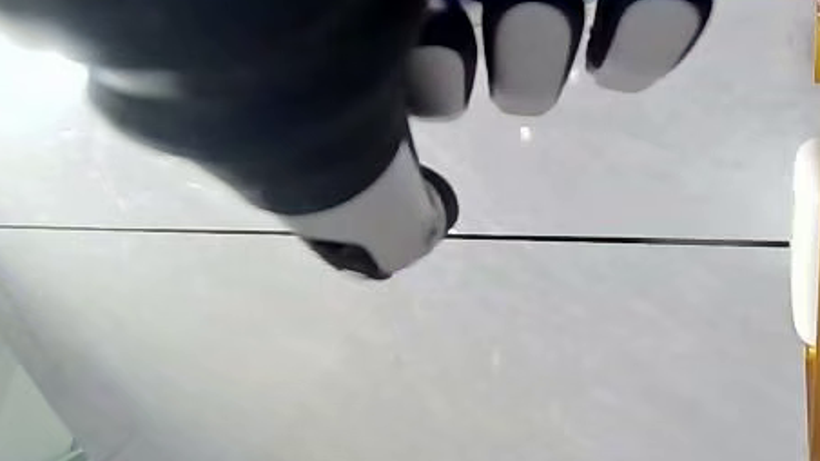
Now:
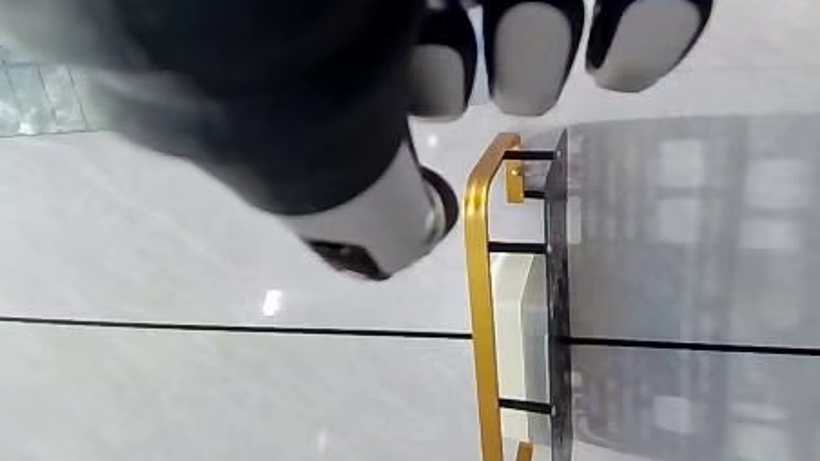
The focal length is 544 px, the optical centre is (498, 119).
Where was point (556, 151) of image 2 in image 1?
out of view
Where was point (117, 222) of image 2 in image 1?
hidden
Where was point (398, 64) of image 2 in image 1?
on the gripper
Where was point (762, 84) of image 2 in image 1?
out of view
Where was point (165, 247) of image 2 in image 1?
hidden
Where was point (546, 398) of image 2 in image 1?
out of view
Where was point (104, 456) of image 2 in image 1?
[361, 354]
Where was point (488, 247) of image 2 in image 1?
out of view
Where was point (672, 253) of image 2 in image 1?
out of view
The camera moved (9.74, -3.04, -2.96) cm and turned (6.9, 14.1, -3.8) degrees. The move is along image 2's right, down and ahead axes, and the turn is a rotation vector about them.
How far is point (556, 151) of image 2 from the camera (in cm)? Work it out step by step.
Match in image 1: out of view, so can't triangulate
Depth ≈ 33.0 cm
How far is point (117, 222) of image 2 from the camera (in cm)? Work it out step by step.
Match in image 1: hidden, so can't triangulate
Depth ≈ 48.8 cm
